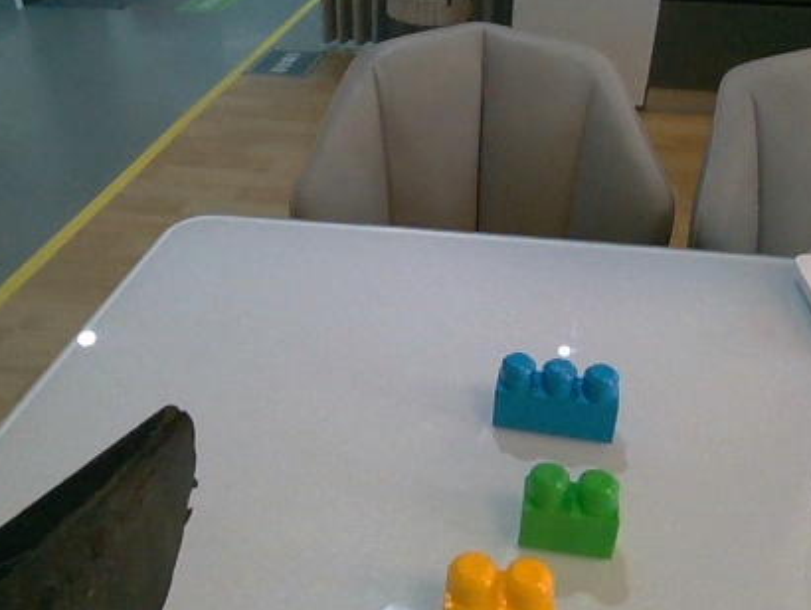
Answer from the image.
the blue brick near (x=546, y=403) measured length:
0.090 meters.
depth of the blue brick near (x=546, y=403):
0.599 meters.
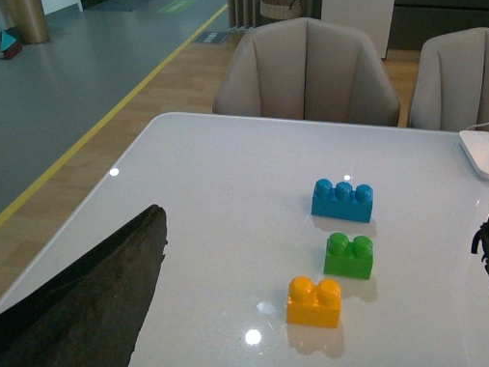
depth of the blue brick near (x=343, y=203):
0.596 meters.
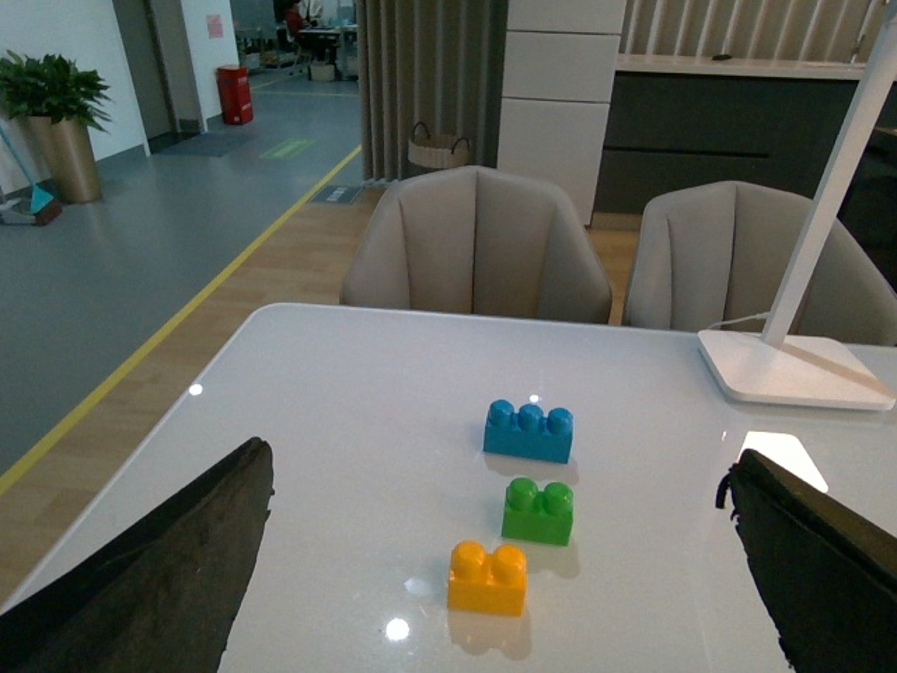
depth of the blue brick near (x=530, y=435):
0.597 meters.
